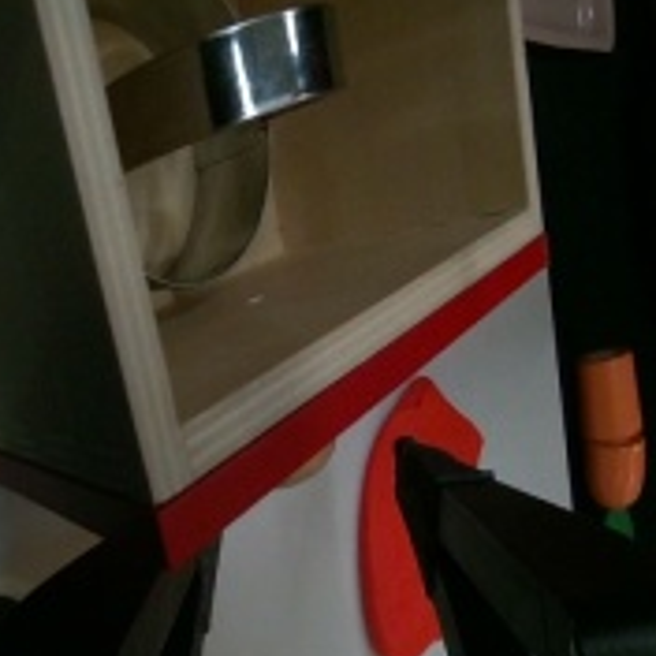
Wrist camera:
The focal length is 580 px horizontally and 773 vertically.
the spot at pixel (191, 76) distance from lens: 13 centimetres.
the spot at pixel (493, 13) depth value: 15 centimetres.
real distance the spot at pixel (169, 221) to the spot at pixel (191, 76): 6 centimetres.
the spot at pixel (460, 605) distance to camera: 12 centimetres.
